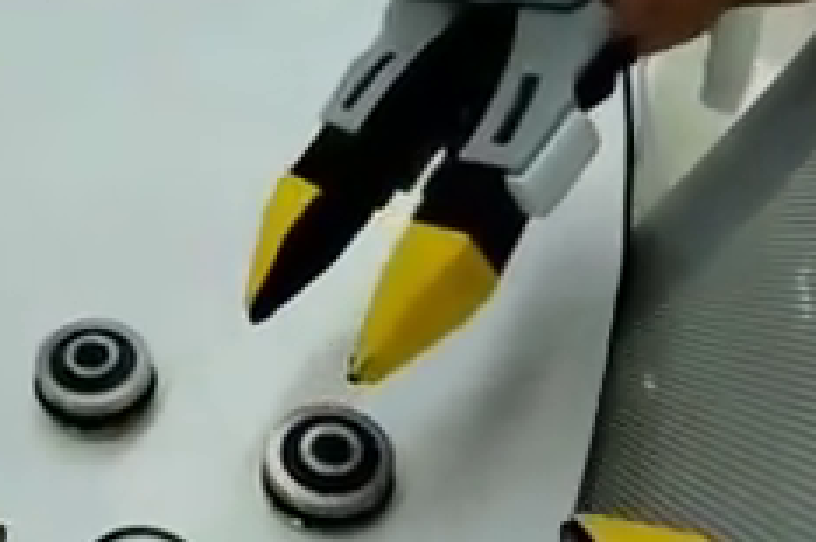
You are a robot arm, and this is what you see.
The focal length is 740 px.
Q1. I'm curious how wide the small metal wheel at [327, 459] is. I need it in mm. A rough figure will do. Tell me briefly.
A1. The estimated width of the small metal wheel at [327, 459] is 40 millimetres.

